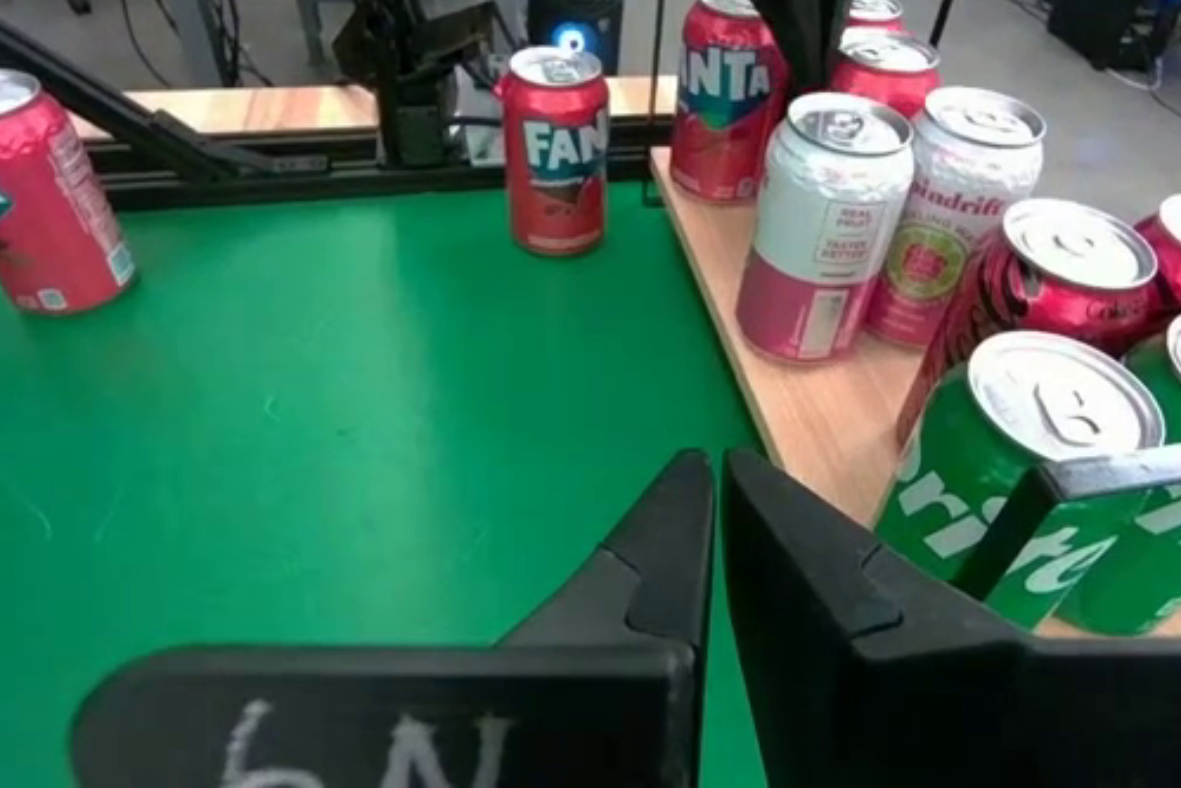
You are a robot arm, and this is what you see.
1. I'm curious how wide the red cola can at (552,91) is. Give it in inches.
2.4 inches
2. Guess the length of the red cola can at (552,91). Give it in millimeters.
126 millimeters
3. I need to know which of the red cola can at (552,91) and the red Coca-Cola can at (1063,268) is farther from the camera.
the red cola can
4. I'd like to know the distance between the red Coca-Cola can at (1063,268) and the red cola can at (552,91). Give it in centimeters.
29.3 centimeters
